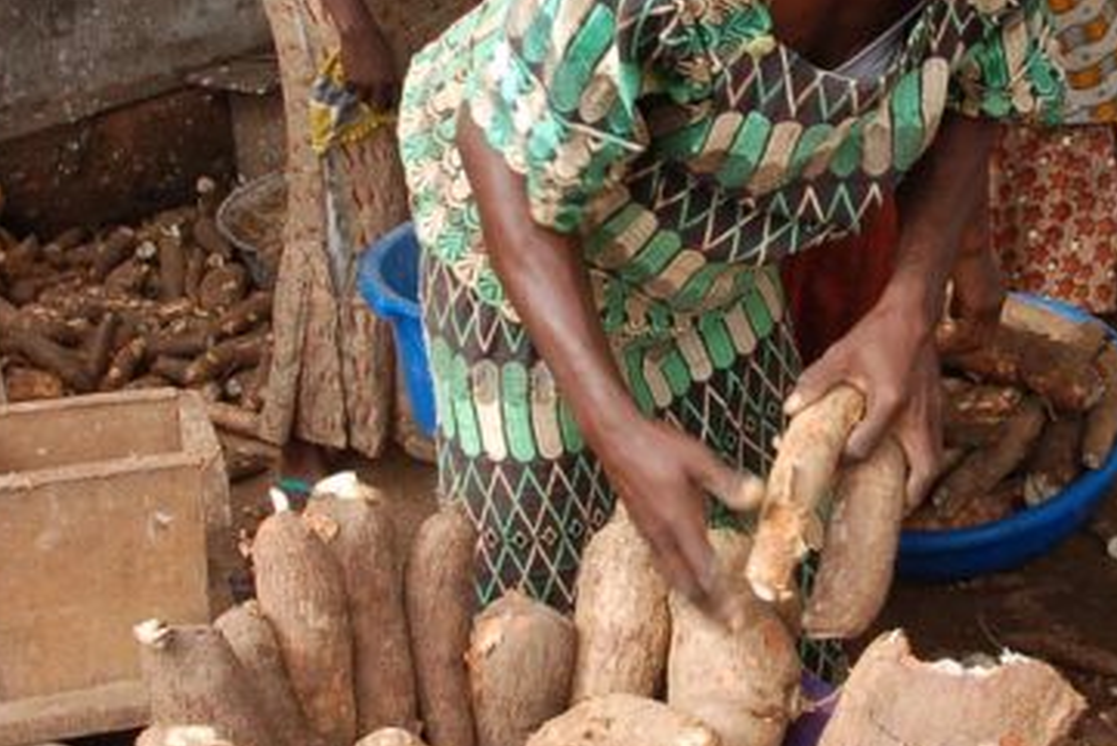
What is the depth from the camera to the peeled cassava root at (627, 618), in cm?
164.3
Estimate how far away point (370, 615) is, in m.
1.668
